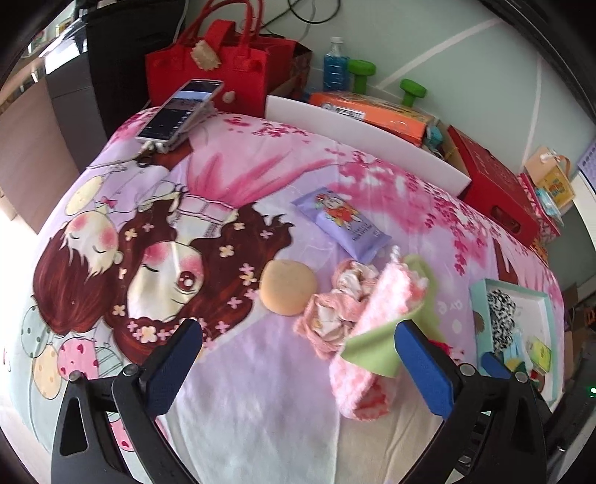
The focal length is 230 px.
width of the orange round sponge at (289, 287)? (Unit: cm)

4.5cm

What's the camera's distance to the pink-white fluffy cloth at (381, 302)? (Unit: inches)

5.9in

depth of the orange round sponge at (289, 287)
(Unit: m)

0.188m

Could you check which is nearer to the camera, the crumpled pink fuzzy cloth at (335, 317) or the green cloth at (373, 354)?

the green cloth

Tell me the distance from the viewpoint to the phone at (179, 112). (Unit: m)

0.264m

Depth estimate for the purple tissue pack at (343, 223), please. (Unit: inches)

8.9in

